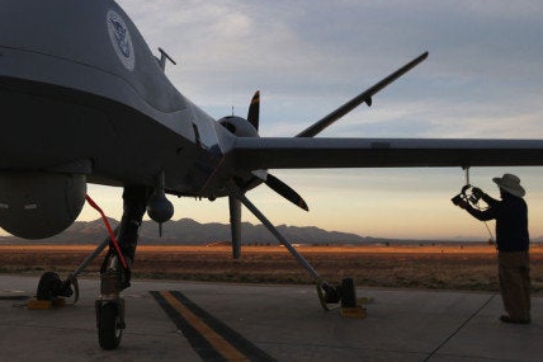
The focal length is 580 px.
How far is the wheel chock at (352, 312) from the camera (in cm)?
900.0
